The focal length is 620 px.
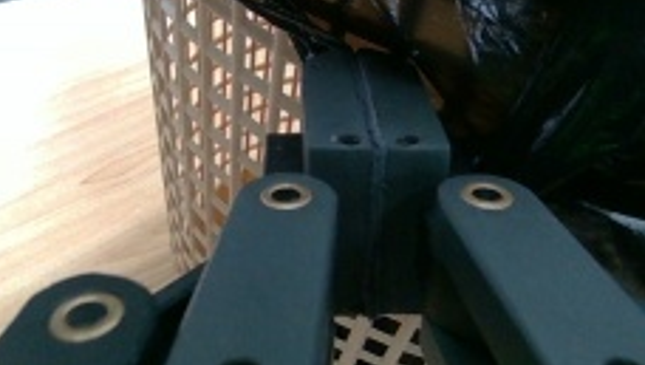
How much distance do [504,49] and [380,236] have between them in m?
0.04

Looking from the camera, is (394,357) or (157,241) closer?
(394,357)

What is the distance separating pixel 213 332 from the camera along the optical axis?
0.06 meters

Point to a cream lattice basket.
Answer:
(219, 114)

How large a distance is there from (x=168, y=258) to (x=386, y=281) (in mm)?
251

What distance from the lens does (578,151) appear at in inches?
3.92

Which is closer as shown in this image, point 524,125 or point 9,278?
point 524,125

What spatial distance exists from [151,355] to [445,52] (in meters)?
0.07

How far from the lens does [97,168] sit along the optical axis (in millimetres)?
366

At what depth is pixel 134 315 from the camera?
62mm

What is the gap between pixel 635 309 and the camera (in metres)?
0.06

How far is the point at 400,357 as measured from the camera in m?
0.18

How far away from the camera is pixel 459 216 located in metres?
0.07

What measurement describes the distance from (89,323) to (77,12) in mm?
485

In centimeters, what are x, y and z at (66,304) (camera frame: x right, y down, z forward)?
(-2.6, 1.2, 6.3)

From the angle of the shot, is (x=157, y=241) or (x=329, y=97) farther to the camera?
(x=157, y=241)

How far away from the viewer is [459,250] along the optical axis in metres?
0.07

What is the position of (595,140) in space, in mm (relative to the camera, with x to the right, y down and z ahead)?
(44, -7, 98)
